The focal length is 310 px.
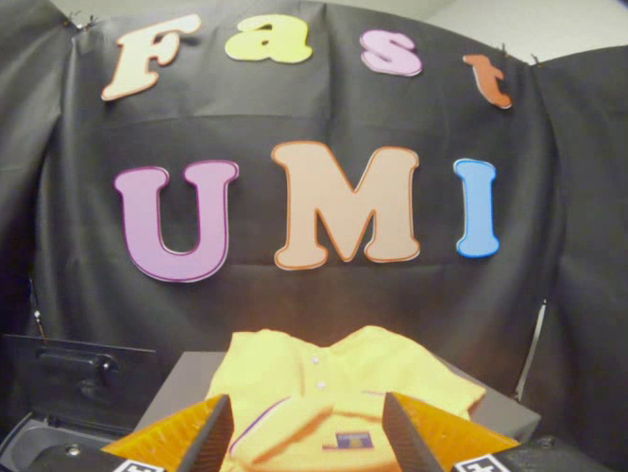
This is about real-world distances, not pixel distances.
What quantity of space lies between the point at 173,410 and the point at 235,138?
0.579 meters

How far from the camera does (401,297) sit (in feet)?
2.213

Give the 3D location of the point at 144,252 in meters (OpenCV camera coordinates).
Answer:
(-0.382, 0.032, 0.623)

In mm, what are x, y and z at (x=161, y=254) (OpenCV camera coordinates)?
(-335, 40, 624)

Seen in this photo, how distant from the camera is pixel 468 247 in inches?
26.99

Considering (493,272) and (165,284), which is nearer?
(165,284)

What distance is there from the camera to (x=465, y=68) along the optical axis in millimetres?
728

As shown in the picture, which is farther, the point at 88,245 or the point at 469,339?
the point at 469,339

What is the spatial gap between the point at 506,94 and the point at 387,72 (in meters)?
0.423

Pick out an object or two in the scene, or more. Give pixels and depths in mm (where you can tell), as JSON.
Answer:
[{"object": "washing machine", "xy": [19, 451]}, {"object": "grey box", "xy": [505, 410], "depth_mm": 205}, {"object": "folded yellow polo shirt", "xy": [316, 399]}]

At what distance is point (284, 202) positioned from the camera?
629 mm

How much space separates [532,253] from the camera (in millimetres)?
717

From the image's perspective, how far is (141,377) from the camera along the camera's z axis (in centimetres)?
38.0

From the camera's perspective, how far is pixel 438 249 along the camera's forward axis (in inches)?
26.74

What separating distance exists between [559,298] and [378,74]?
0.926 m

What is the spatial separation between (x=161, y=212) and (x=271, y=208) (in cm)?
24.5

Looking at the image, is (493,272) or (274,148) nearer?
(274,148)

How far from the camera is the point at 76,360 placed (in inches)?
13.78
